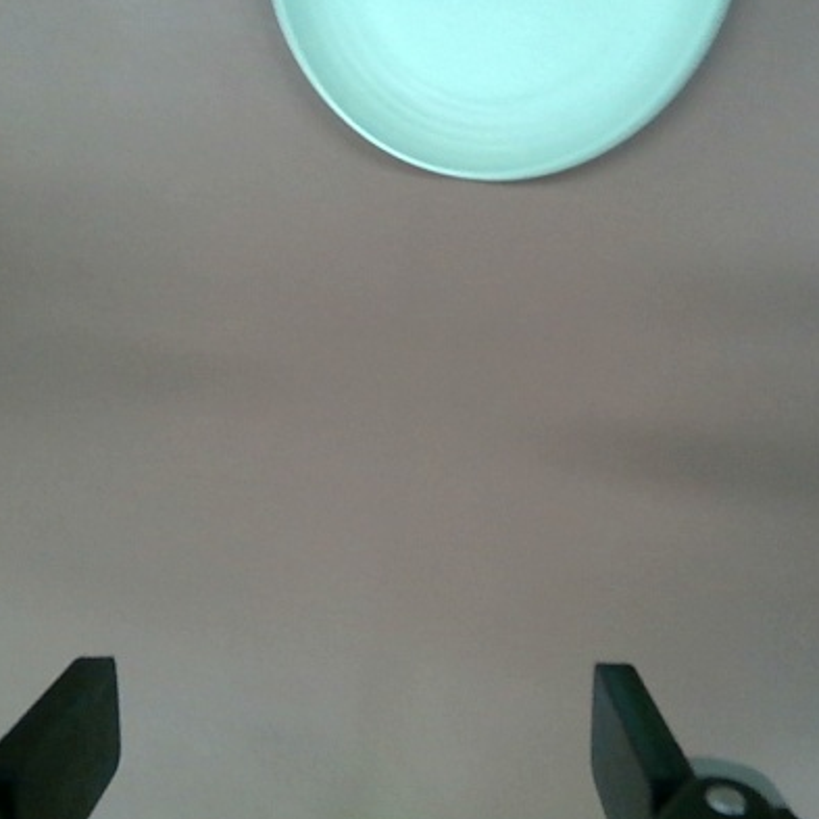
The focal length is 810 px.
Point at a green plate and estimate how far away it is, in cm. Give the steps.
Position in the image: (497, 30)
Edges: (284, 32), (715, 32)
Span in the image = 715 - 284 = 431 px
Real span ~ 21.3 cm
Distance = focal length * real span / span in the image = 810 * 21.3 / 431 = 40.0 cm
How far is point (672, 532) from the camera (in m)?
0.493
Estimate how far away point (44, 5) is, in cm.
44.7
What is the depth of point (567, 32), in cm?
40.8
